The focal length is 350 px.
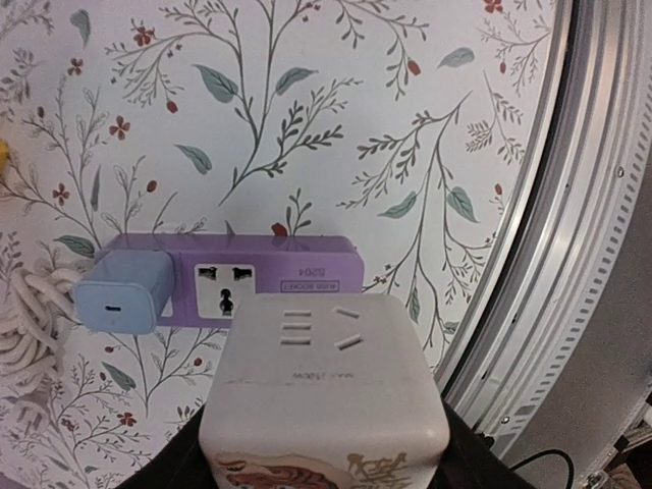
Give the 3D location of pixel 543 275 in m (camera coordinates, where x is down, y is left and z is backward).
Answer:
(0.031, -0.190, -0.257)

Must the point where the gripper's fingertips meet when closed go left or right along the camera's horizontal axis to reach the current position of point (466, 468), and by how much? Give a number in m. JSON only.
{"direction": "right", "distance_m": 0.030}

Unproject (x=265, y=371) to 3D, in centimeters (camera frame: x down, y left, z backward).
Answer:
(3.1, 1.3, -7.7)

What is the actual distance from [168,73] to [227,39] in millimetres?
40

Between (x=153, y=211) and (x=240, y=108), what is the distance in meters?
0.083

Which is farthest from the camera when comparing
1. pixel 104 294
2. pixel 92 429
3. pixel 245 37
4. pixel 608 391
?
pixel 608 391

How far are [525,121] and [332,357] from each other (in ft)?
0.747

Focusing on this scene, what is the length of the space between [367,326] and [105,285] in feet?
0.382

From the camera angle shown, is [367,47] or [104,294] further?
[367,47]

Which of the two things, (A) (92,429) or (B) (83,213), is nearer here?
(B) (83,213)

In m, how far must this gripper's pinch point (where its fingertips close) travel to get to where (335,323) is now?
0.029

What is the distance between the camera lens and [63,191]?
18.4 cm

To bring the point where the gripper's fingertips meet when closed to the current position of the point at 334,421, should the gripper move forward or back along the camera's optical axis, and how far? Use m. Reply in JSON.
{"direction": "back", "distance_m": 0.029}

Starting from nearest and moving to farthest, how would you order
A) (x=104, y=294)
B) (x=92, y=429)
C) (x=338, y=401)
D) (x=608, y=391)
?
(x=338, y=401) < (x=104, y=294) < (x=92, y=429) < (x=608, y=391)

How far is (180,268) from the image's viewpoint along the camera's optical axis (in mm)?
180

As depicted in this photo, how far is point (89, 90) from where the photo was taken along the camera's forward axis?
16.9 cm

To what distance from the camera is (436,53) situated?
193 millimetres

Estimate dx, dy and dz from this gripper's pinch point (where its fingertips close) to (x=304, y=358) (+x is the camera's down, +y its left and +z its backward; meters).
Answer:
(-0.024, 0.005, 0.011)

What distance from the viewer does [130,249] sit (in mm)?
174

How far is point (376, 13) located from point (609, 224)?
281 mm

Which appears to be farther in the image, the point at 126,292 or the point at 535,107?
the point at 535,107

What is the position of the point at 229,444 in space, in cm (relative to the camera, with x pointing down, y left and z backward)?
(4.2, 1.9, -6.1)

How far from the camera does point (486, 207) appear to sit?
0.753 ft

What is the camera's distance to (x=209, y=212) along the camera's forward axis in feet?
0.669

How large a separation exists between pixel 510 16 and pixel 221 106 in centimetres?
21.1

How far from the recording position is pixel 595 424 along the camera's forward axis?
1.215 ft

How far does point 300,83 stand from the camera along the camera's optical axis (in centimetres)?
18.9
